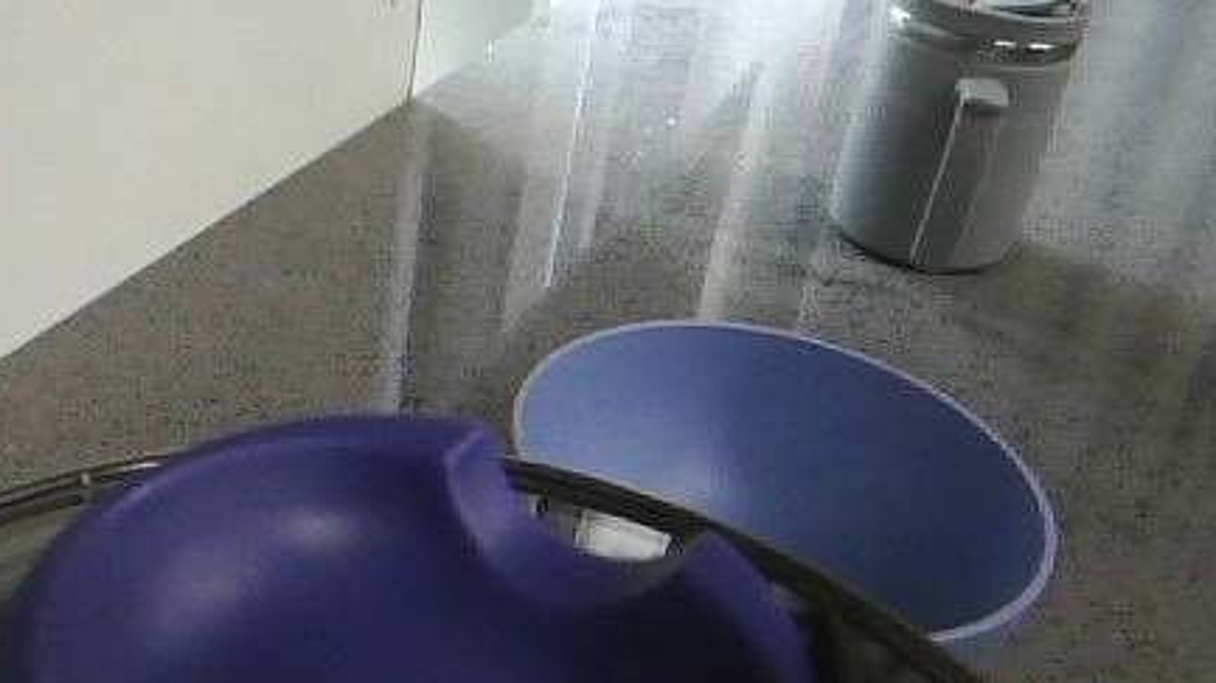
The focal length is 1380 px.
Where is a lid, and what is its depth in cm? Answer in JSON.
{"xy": [973, 1], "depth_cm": 62.0}
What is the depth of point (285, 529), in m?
0.120
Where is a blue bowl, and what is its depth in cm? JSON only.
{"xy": [798, 439], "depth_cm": 45.1}
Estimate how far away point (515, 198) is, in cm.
66.6
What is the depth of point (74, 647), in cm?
10.2
